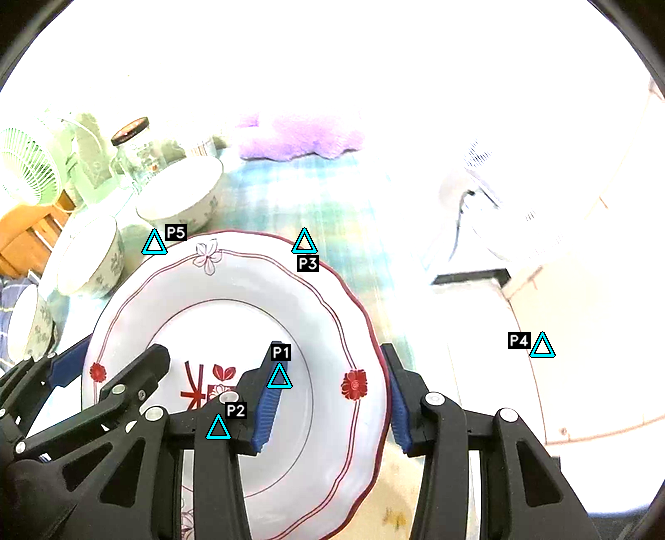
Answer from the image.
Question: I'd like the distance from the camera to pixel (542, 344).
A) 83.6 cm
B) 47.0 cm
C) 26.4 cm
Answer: A) 83.6 cm

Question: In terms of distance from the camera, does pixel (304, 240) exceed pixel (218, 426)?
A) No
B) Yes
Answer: B) Yes

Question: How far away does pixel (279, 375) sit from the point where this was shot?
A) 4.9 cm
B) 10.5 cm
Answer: B) 10.5 cm

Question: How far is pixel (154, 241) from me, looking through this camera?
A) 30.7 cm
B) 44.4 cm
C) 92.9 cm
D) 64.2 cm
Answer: A) 30.7 cm

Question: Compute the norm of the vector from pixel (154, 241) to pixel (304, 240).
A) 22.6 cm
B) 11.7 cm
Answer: A) 22.6 cm

